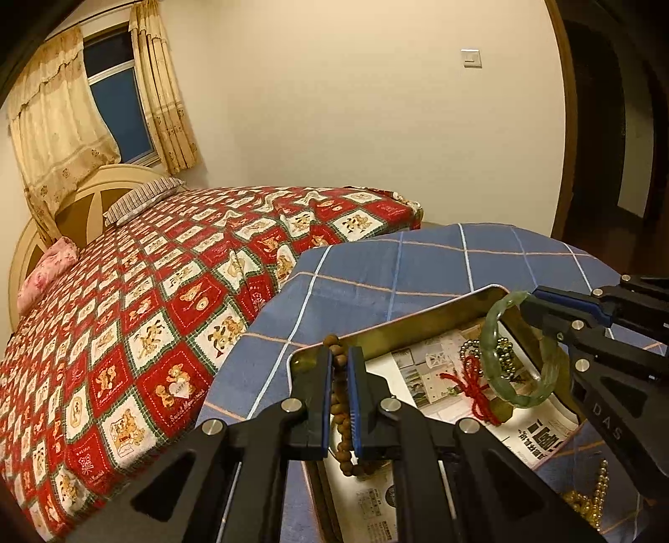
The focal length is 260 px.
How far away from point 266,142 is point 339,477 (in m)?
2.156

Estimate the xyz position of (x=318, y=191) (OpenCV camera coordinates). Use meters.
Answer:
(-0.049, -0.254, 0.645)

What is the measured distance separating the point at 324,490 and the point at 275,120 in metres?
2.034

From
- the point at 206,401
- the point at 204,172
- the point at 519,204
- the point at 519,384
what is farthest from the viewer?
the point at 204,172

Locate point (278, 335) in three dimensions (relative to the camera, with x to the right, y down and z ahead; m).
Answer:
(-0.060, 0.048, 0.256)

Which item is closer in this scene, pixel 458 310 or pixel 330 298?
pixel 458 310

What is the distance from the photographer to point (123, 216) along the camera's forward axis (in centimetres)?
117.2

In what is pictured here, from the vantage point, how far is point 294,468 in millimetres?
152

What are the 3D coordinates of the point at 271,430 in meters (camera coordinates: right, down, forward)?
(-0.018, 0.040, 0.063)

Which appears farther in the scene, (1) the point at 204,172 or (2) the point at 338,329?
(1) the point at 204,172

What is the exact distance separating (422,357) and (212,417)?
0.644ft

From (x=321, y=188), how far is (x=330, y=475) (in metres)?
0.698

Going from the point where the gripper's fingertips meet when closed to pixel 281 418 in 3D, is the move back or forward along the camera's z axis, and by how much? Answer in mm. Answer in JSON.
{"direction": "back", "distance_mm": 61}

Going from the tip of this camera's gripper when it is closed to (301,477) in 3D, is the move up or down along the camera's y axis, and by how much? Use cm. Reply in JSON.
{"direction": "down", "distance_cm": 10.1}

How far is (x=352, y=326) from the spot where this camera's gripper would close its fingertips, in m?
0.127

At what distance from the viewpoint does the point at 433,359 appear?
8.24 inches

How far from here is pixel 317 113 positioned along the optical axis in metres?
1.357

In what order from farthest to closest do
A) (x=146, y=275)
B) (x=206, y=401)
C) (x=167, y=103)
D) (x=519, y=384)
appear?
(x=167, y=103) > (x=146, y=275) > (x=206, y=401) > (x=519, y=384)

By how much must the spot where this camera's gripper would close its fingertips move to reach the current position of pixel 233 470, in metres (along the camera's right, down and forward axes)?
(-0.030, 0.018, -0.074)

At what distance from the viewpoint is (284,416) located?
0.070 meters

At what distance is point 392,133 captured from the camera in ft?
3.903

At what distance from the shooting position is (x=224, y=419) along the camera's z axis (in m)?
0.187

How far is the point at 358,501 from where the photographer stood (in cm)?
12.9

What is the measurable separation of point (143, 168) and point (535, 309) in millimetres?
2221

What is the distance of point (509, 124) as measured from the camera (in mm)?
787

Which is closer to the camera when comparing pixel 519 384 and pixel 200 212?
pixel 519 384

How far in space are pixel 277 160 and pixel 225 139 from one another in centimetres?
63.4
